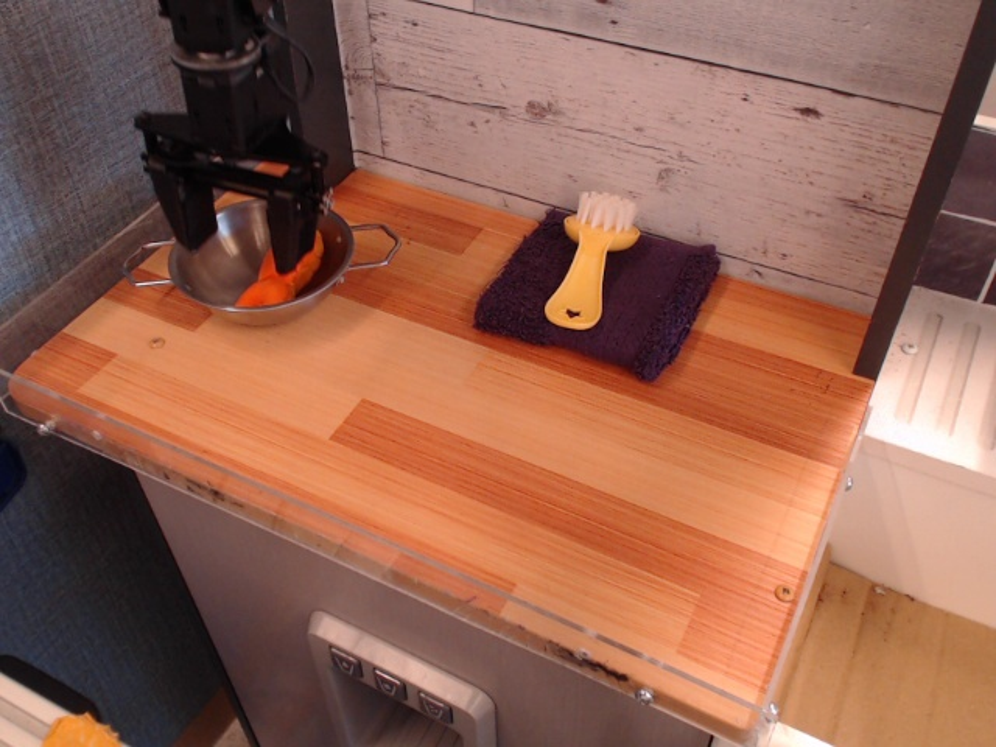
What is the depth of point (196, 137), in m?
0.45
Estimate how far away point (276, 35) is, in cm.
44.9
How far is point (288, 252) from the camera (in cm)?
47.4
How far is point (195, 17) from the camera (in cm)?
40.4
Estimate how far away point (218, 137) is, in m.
0.44
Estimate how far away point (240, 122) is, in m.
0.43
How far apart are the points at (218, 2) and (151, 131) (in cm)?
8.7
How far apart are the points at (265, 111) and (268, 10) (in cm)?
4.8
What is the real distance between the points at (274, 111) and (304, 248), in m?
0.07
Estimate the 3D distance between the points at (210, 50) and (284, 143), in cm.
5.6
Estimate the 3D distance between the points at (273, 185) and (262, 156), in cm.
1.9
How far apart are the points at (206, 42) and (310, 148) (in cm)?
6.6
